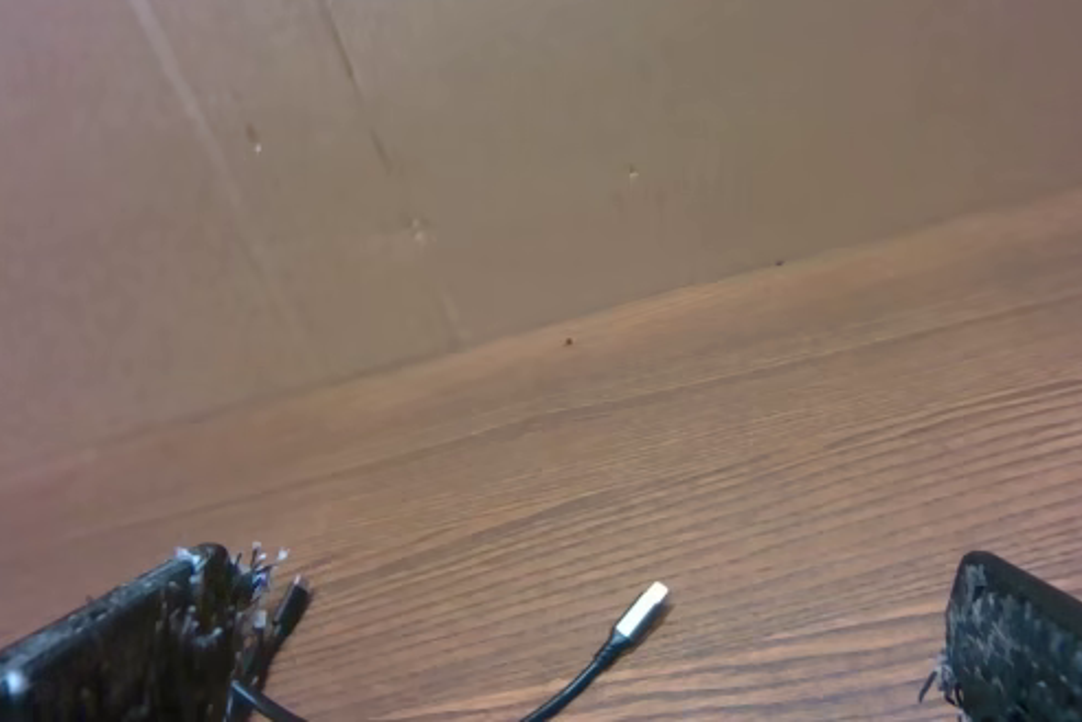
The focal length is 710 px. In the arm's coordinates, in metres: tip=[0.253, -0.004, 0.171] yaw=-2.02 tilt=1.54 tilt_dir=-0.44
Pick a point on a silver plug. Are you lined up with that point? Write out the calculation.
Silver plug: pixel (641, 611)
Where the gripper would land if lowered straight down: below the picture
Gap right in the picture: about -0.036 m
Gap up in the picture: about 0.160 m
Picture right, in the arm's axes = (cos(yaw), sin(yaw)) = (cos(-2.02), sin(-2.02)) = (-0.434, -0.901)
Picture up, in the arm's axes = (-sin(yaw), cos(yaw)) = (0.901, -0.434)
Move = gap right * picture right + gap up * picture up = -0.036 * (-0.434, -0.901) + 0.160 * (0.901, -0.434) = (0.160, -0.037) m
New position = tip + move = (0.253, -0.004) + (0.160, -0.037) = (0.413, -0.041) m
Distance to move = sqrt(0.160^2 + (-0.037)^2) = 0.164 m
Lined up (within 0.02 m)? 0.164 >= 0.02, so no
